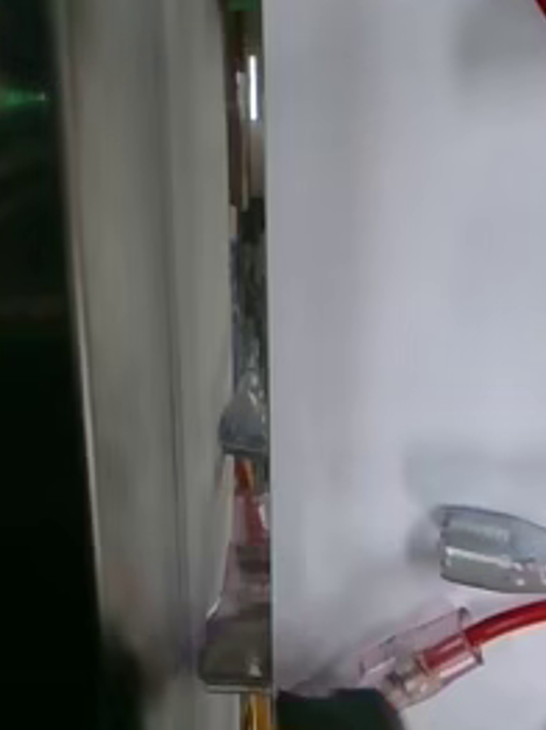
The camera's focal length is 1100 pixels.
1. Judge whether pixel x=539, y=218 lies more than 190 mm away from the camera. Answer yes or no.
No.
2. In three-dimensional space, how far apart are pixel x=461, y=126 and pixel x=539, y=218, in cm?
1.1
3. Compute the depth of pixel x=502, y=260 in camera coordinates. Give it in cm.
10.4
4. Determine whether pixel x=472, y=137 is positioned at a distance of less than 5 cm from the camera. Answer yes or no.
No.
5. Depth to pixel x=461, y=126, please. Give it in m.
0.099
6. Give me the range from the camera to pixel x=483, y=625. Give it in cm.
12.0
